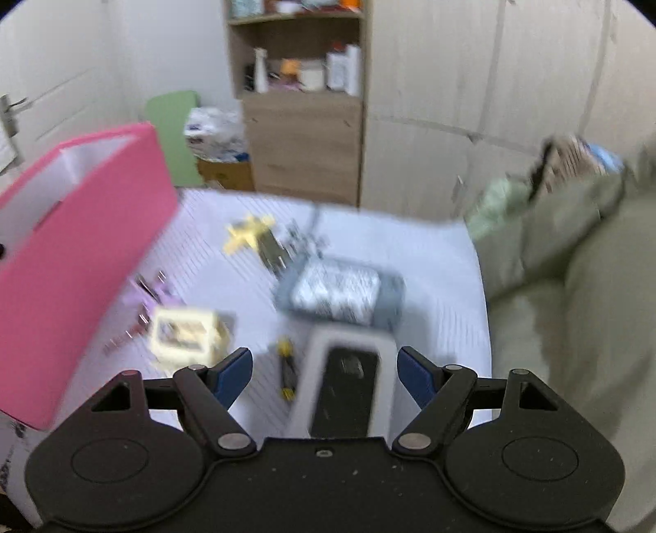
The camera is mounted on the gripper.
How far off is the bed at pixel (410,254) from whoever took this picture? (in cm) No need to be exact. 27
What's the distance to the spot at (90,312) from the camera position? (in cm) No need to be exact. 20
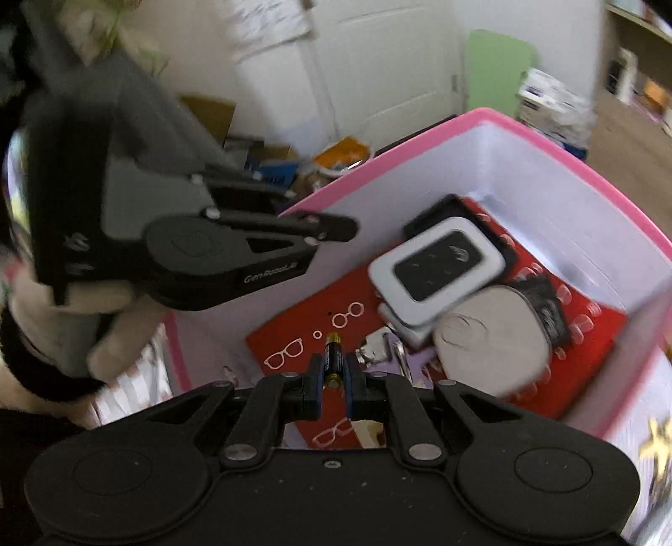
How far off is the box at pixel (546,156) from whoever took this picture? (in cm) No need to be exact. 18
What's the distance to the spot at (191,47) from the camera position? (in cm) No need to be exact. 73
